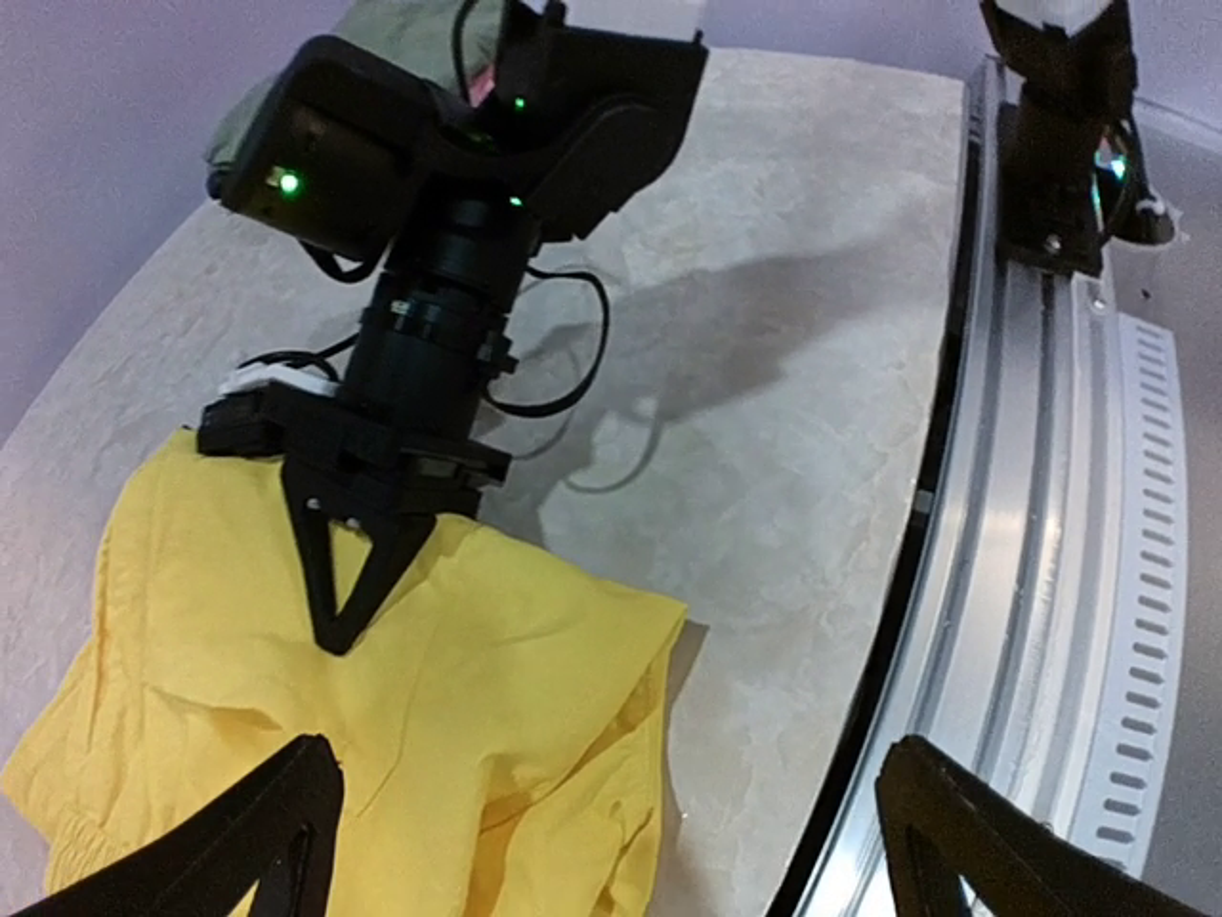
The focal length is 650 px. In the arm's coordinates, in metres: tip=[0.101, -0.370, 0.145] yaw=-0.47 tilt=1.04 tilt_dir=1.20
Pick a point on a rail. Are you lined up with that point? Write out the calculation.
Rail: at (1070, 574)
Spot straight below the gripper: (672, 813)
Error right in the image ≈ 0.173 m
Error up in the image ≈ 0.074 m
Image right, in the arm's axes = (cos(yaw), sin(yaw)) = (cos(-0.47), sin(-0.47)) = (0.892, -0.453)
Image up, in the arm's axes = (-sin(yaw), cos(yaw)) = (0.453, 0.892)
Move = error right × image right + error up × image up = 0.173 × (0.892, -0.453) + 0.074 × (0.453, 0.892) = (0.188, -0.012) m
Target = tip + move = (0.101, -0.370) + (0.188, -0.012) = (0.289, -0.382) m
Distance to move = √(0.188² + (-0.012)²) = 0.188 m
Lined up (within 0.02 m)? 0.188 ≥ 0.02, so no
